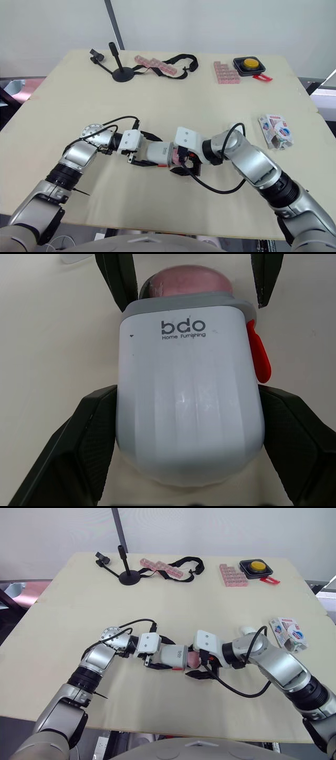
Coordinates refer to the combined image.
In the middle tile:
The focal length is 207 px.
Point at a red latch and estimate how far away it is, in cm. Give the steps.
Position in the image: (258, 353)
Endpoints: (251, 320), (266, 382)
Apparent size = √((266 - 251)² + (382 - 320)²) = 64 px
Actual size ≈ 3.4 cm
Depth = focal length · actual size / apparent size = 207 · 3.4 / 64 = 11.0 cm
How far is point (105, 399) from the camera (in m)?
0.082
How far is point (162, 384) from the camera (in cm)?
8.0
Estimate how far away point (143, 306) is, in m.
0.098
